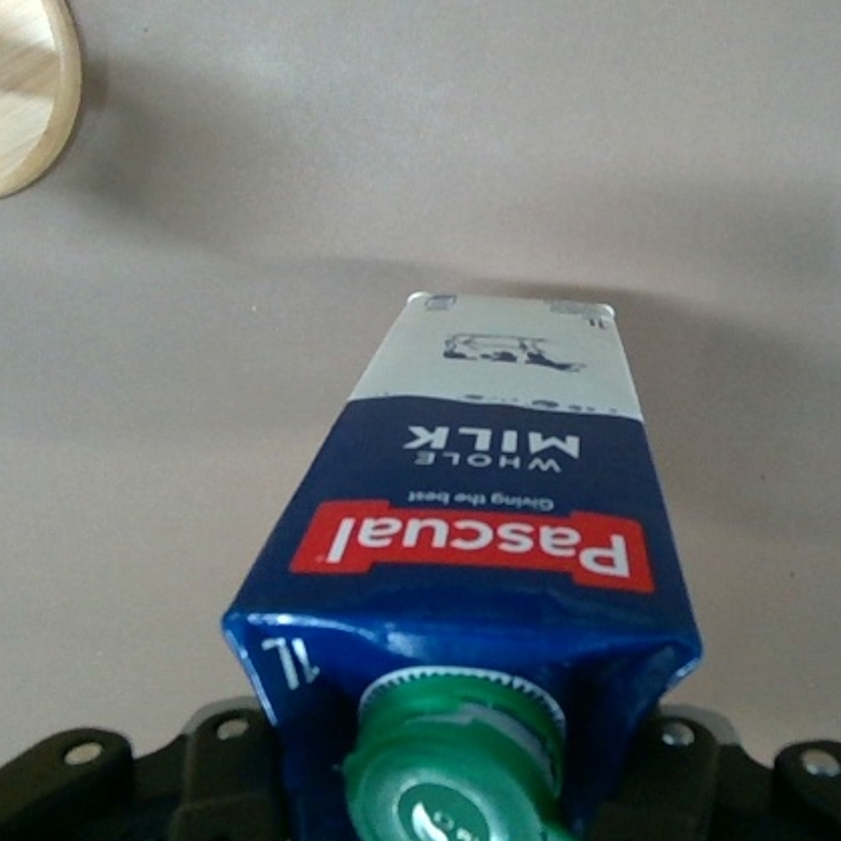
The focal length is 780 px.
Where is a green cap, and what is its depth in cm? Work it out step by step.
Position in the image: (451, 769)
Endpoints: (345, 768), (560, 768)
Size in the image = 560 - 345 = 215 px
True size: about 3.1 cm
Depth = focal length * true size / size in the image = 780 * 3.1 / 215 = 11.2 cm
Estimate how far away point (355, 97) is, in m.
0.351
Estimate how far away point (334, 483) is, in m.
0.139
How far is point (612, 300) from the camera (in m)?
0.374
